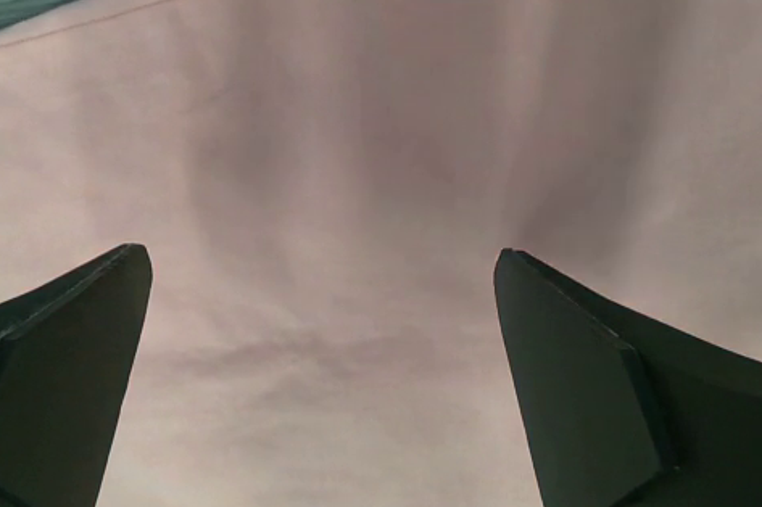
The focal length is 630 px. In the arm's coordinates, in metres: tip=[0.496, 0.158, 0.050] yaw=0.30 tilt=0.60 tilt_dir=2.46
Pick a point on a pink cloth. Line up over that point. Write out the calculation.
Pink cloth: at (564, 53)
Spot straight below the gripper: (350, 219)
Error right in the image: about 0.048 m
Error up in the image: about 0.048 m
Image right, in the arm's axes = (cos(yaw), sin(yaw)) = (cos(0.30), sin(0.30)) = (0.955, 0.296)
Image up, in the arm's axes = (-sin(yaw), cos(yaw)) = (-0.296, 0.955)
Move = error right * image right + error up * image up = 0.048 * (0.955, 0.296) + 0.048 * (-0.296, 0.955) = (0.032, 0.060) m
Target = tip + move = (0.496, 0.158) + (0.032, 0.060) = (0.528, 0.218) m
Distance to move = sqrt(0.032^2 + 0.060^2) = 0.068 m
Lined up before moving (within 0.02 m)? 0.068 >= 0.02, so no
